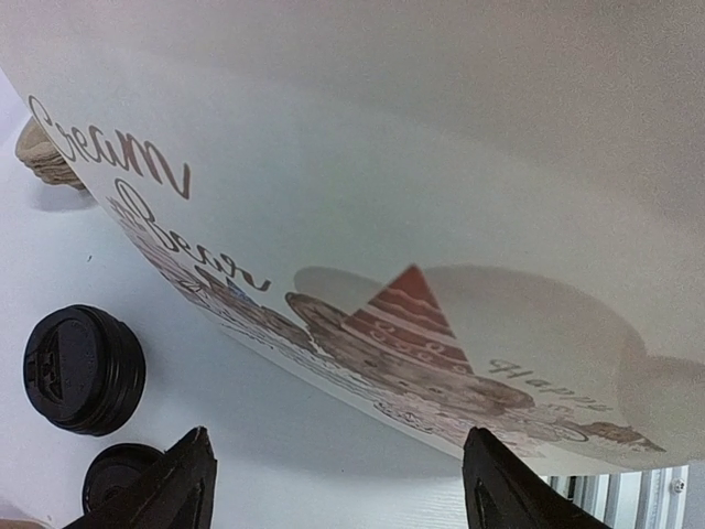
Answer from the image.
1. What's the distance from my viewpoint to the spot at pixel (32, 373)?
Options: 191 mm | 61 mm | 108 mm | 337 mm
191 mm
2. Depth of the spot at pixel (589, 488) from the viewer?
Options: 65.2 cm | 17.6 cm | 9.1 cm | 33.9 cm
17.6 cm
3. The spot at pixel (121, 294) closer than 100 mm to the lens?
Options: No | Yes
No
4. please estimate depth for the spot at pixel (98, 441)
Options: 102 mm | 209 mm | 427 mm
209 mm
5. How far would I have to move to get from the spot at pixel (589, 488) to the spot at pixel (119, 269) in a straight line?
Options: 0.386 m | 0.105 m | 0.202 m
0.386 m
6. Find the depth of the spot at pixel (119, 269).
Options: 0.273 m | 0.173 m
0.273 m
